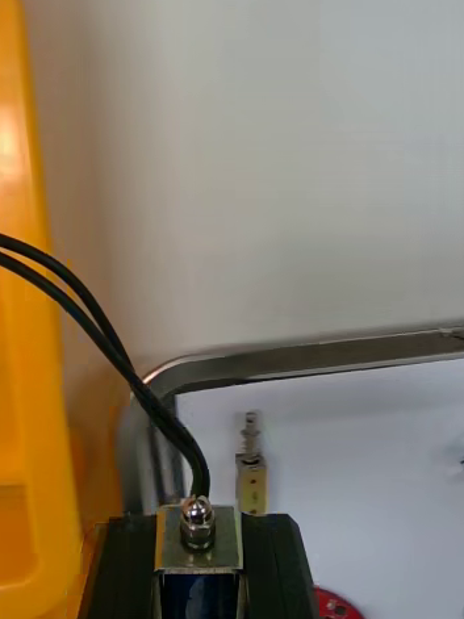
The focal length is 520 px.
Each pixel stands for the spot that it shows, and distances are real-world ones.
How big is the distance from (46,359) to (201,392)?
0.305 feet

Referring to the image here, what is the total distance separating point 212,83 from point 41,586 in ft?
0.705

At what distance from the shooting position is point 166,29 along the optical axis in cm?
22.1

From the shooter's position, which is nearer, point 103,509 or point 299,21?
point 299,21

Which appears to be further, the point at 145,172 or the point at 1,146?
the point at 145,172

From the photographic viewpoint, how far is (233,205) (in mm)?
238

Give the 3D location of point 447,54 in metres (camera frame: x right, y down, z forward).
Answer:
(0.100, -0.119, 0.240)

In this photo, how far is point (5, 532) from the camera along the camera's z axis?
0.213 metres

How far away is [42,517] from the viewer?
18.1 centimetres

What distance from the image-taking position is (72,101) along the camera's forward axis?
221 mm

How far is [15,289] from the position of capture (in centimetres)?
16.7

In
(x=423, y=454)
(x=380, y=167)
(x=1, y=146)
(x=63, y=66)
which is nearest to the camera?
(x=1, y=146)

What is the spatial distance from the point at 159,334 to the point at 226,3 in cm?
15.2

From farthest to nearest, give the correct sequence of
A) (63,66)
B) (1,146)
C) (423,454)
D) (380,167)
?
1. (423,454)
2. (380,167)
3. (63,66)
4. (1,146)

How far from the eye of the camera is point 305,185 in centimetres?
24.1

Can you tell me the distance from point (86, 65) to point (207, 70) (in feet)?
0.176

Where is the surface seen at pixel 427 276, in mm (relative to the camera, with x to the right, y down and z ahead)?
(95, -16, 257)

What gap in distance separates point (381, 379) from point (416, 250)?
6.5 cm

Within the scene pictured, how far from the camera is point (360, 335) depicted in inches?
10.11

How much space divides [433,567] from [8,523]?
0.215 m

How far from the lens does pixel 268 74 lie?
0.230 m

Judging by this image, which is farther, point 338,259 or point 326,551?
point 326,551

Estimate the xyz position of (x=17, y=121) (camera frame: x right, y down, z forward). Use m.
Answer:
(-0.068, -0.060, 0.158)
